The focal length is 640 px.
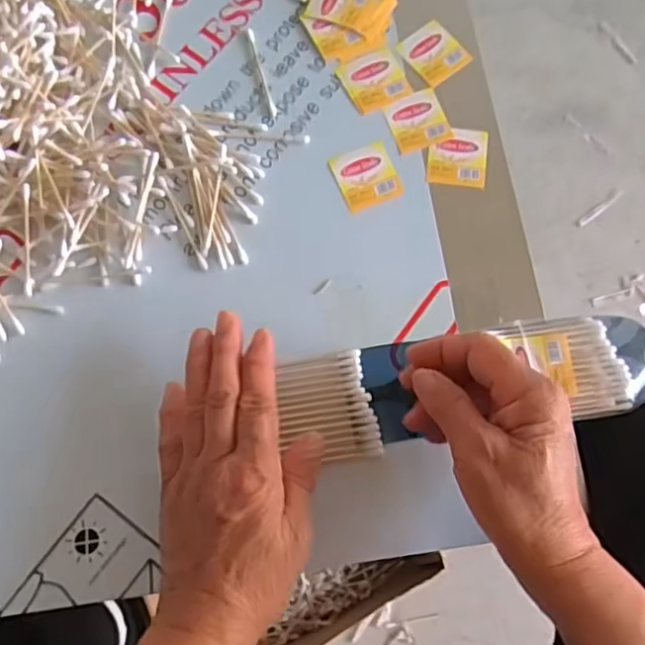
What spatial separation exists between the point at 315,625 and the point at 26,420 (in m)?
0.498

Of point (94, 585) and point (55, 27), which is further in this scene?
point (55, 27)

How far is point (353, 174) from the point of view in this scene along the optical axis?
0.430m

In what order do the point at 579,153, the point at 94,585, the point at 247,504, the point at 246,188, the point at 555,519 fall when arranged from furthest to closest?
1. the point at 579,153
2. the point at 246,188
3. the point at 94,585
4. the point at 247,504
5. the point at 555,519

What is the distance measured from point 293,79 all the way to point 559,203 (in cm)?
58.5

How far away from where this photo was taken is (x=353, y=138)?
0.436 metres

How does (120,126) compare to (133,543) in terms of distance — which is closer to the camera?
(133,543)

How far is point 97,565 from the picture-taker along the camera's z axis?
364 millimetres

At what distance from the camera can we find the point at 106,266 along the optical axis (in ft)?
1.338

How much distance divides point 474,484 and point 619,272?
696 millimetres

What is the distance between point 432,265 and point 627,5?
87.1 centimetres

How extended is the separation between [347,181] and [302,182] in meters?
0.031

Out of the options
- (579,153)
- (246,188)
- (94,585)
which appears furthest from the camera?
(579,153)

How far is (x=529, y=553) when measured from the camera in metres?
0.280

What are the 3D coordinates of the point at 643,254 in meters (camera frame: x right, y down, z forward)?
(0.446, -0.094, 0.886)

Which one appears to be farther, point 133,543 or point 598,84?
point 598,84

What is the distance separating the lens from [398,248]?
1.368ft

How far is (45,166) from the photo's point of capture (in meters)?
0.408

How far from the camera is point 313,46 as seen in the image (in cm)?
45.5

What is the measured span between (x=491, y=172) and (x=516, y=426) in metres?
0.203

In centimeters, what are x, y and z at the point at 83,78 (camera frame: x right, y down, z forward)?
(-16.3, -16.7, 43.6)

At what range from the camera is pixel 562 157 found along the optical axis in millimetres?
935

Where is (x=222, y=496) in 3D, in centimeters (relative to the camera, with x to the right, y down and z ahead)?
(-5.0, 8.6, 31.5)
